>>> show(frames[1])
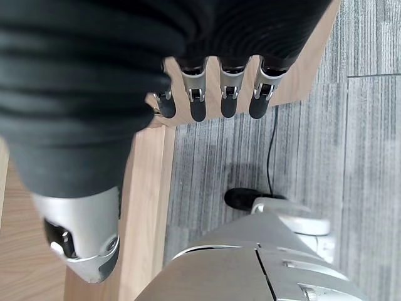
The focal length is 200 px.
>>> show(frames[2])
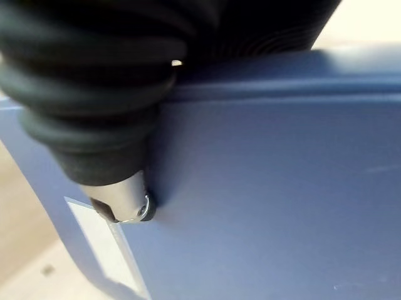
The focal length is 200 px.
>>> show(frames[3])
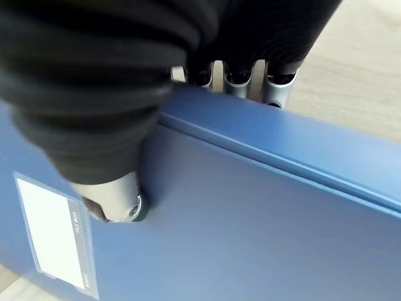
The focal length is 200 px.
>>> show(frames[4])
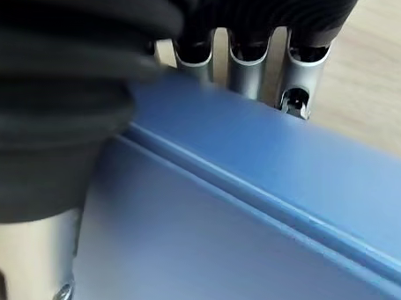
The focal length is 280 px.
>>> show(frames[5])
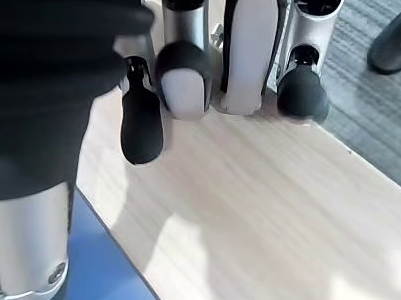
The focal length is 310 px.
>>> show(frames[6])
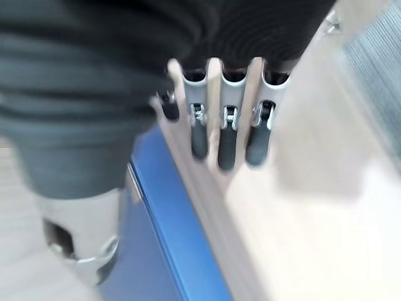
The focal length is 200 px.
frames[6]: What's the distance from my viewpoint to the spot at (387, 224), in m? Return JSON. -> {"value_m": 0.122}
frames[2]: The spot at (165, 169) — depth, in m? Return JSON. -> {"value_m": 0.089}
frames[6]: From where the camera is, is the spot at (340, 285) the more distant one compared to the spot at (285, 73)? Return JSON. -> {"value": true}
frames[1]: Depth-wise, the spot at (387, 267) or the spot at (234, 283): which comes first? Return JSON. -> {"value": "spot at (234, 283)"}
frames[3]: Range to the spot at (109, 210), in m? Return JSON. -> {"value_m": 0.085}
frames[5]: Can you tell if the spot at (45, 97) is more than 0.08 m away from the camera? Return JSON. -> {"value": false}
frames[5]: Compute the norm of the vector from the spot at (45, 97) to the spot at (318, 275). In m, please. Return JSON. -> {"value_m": 0.147}
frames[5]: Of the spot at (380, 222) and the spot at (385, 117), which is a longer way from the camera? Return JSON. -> {"value": "spot at (385, 117)"}
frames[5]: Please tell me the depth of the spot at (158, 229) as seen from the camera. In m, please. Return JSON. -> {"value_m": 0.153}
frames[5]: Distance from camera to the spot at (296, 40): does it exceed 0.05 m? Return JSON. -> {"value": true}
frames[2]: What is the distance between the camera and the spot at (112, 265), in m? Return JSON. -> {"value_m": 0.161}
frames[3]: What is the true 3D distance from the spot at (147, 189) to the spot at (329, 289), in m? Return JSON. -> {"value_m": 0.095}
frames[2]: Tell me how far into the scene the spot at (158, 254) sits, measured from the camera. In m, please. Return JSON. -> {"value_m": 0.120}
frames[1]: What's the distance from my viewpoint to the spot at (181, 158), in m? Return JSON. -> {"value_m": 0.681}
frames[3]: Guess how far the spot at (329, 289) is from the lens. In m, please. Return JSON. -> {"value_m": 0.088}
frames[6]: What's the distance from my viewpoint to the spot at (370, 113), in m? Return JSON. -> {"value_m": 0.121}
